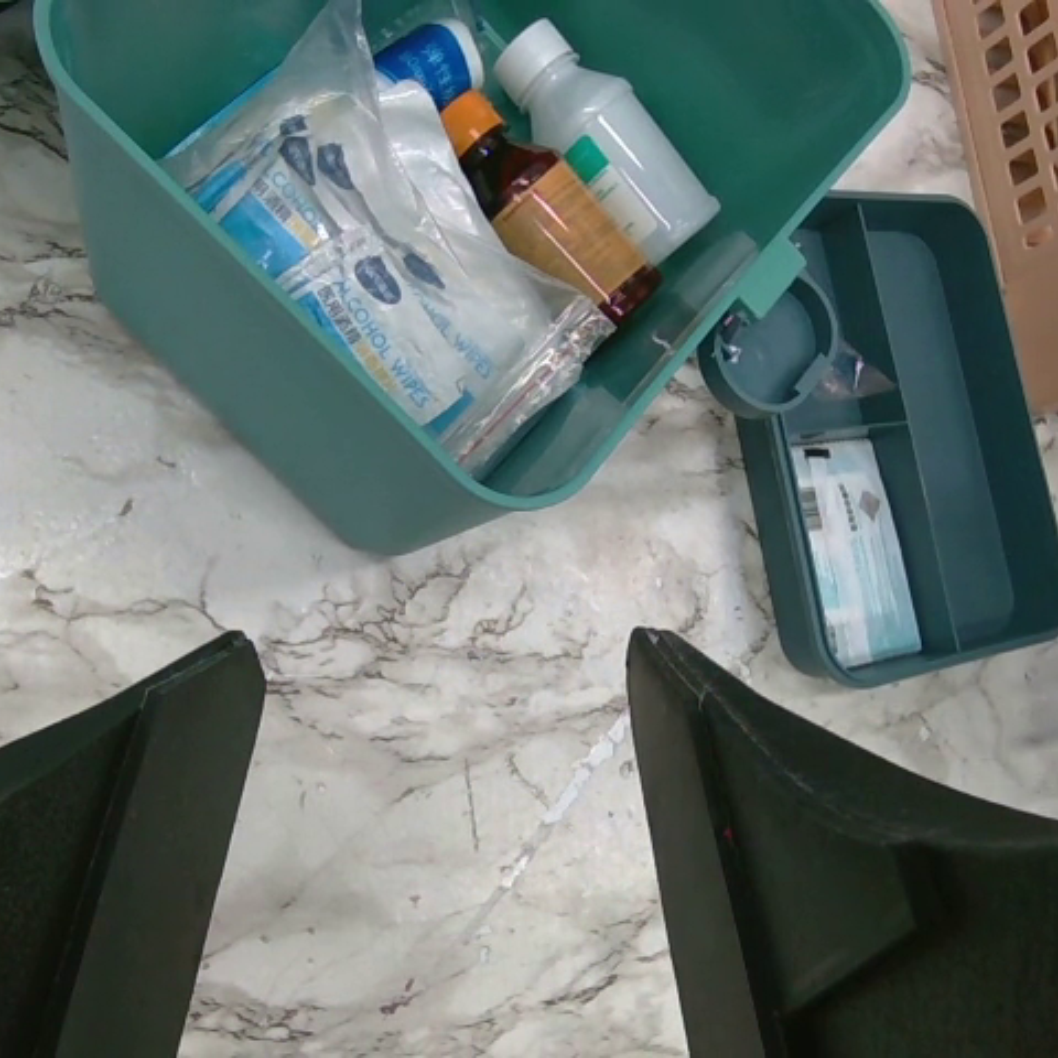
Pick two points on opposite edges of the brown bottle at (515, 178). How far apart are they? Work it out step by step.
True size ≈ 9.9 cm
Opposite edges: (452, 102), (627, 315)
Size in pixels = √((627 - 452)² + (315 - 102)²) = 276 px
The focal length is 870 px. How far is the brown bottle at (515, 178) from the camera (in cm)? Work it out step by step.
Depth = focal length × true size / size in pixels = 870 × 9.9 / 276 = 31.2 cm
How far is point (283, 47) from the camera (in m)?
0.275
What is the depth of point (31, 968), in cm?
7.3
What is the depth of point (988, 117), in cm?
44.8
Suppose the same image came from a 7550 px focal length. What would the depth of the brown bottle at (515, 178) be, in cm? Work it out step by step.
Depth = focal length × true size / size in pixels = 7550 × 9.9 / 276 = 270.8 cm
